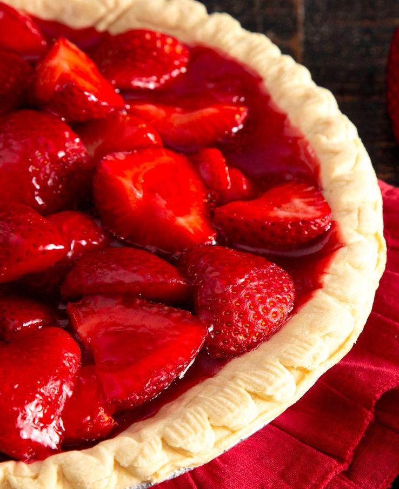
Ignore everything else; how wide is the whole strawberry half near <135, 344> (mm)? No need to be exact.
Around 28 mm.
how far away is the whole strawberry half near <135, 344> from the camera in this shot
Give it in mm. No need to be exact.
Around 289 mm.
